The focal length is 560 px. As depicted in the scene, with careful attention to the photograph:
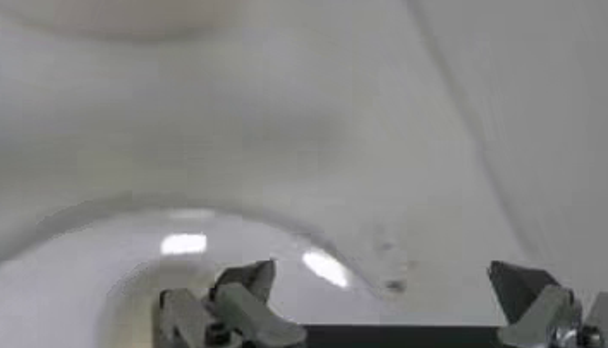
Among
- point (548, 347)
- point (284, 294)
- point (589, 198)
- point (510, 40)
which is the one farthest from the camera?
point (510, 40)

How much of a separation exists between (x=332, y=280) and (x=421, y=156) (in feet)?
0.44

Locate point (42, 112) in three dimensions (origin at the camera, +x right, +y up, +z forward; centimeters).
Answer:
(-15.9, 3.8, 35.8)

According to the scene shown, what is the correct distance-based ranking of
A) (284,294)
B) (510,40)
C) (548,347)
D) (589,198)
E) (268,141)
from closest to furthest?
(548,347) → (284,294) → (268,141) → (589,198) → (510,40)

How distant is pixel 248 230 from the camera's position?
36.6 cm

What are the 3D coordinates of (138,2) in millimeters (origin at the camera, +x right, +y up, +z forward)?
(-118, 124, 410)

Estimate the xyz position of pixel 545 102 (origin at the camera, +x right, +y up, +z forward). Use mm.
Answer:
(223, 66, 496)

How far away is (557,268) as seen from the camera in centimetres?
45.1

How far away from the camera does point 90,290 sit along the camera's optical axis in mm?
324

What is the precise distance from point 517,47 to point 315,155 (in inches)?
9.88

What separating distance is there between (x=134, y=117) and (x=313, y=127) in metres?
0.12

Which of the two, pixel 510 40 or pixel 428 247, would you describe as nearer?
pixel 428 247

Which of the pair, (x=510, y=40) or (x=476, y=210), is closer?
(x=476, y=210)

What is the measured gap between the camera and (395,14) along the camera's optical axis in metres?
0.50

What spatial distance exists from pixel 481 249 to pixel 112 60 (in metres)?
0.30

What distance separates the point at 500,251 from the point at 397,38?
7.92 inches

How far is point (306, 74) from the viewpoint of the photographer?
43.8 centimetres

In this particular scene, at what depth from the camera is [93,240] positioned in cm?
33.2

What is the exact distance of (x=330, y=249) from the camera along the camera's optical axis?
1.246ft

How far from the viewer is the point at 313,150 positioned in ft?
1.36

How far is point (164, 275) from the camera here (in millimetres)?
342

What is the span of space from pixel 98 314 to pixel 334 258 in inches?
5.65

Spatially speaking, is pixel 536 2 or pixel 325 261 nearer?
pixel 325 261
